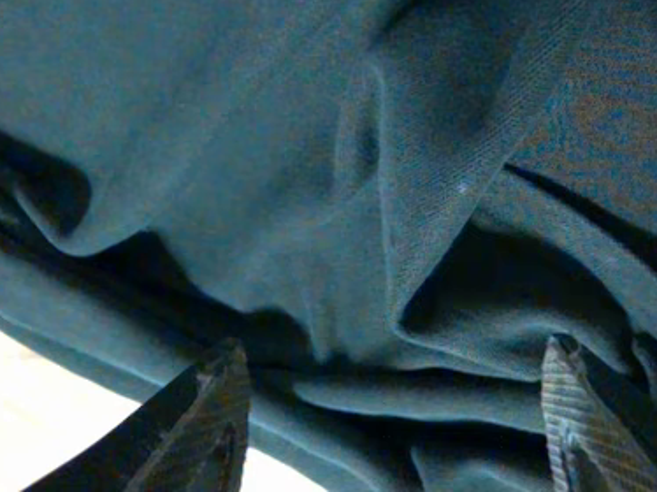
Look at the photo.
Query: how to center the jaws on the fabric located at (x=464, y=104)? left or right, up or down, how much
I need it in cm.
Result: The alignment correction needed for the fabric located at (x=464, y=104) in the gripper's own frame is 1.7 centimeters to the right and 3.0 centimeters up.
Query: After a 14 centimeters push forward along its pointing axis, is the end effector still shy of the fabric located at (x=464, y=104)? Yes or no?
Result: No
